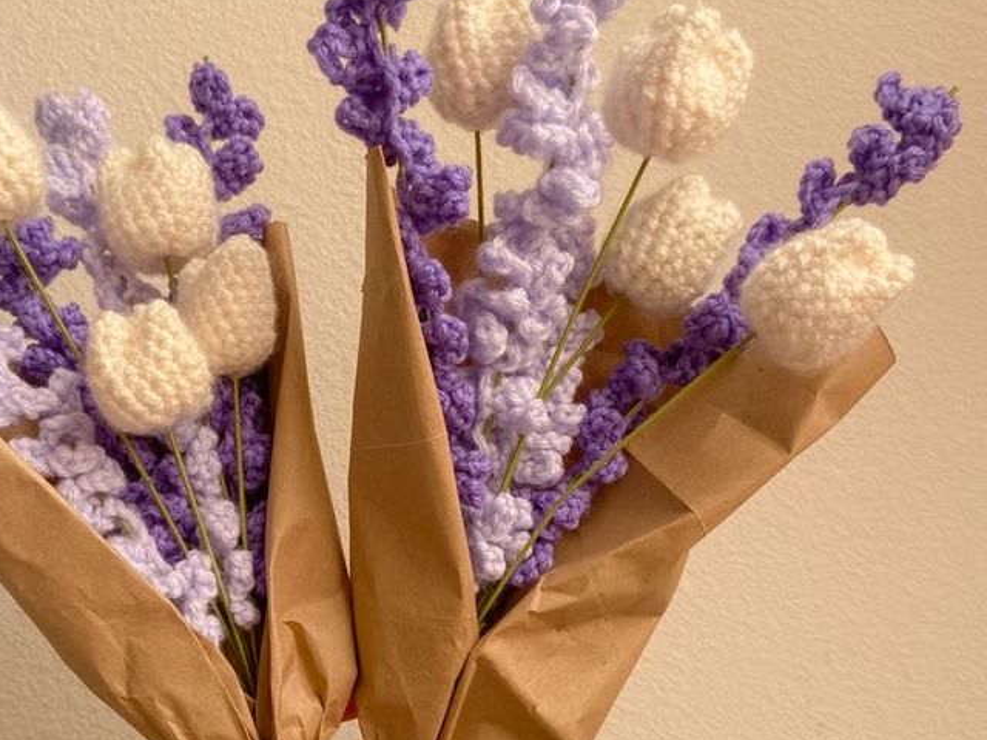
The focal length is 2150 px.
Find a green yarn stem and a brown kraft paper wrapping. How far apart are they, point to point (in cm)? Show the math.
Green yarn stem: at (572, 322), depth ~ 72.7 cm
Brown kraft paper wrapping: at (589, 585), depth ~ 73.5 cm
Difference in the image plane ~ 8.9 cm
Depth difference = 73.5 - 72.7 = 0.8 cm
Straight-line distance = sqrt(difference in the image plane**2 + depth difference**2) = sqrt(8.9**2 + 0.8**2) = 8.9 cm
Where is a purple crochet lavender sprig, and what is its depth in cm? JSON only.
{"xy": [401, 134], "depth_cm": 67.7}
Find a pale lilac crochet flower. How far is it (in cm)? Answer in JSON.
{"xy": [538, 255], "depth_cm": 70.9}
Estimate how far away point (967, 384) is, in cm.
97.8
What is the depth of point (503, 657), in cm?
73.4
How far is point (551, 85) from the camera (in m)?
0.680
